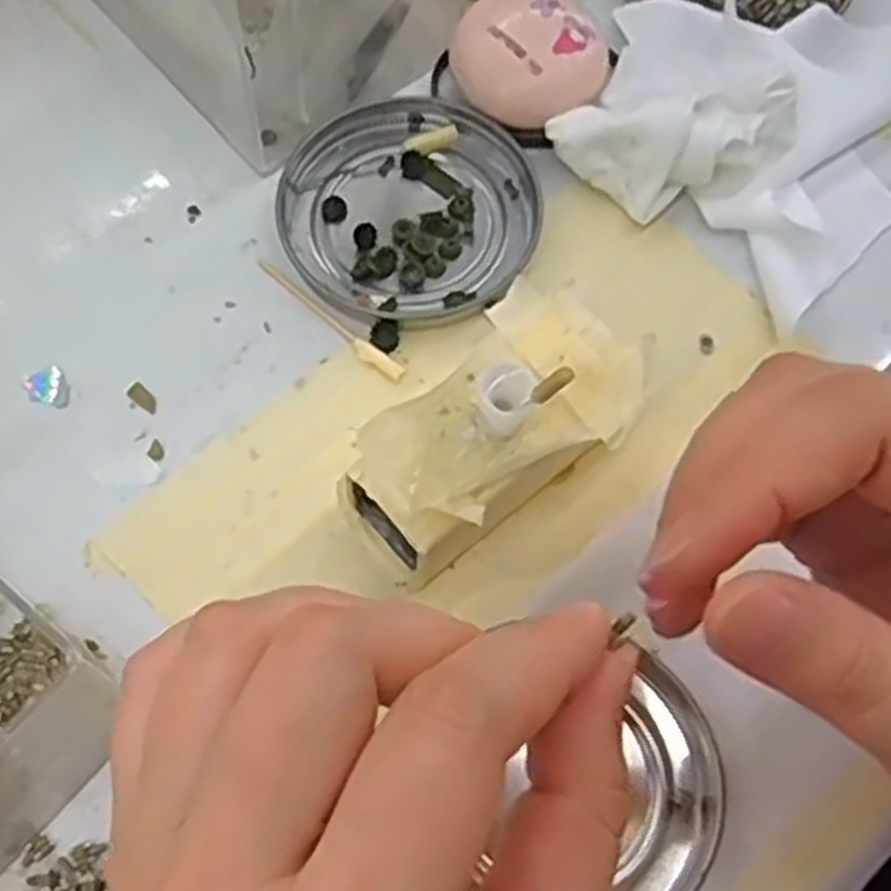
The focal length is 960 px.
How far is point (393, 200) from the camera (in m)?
0.29
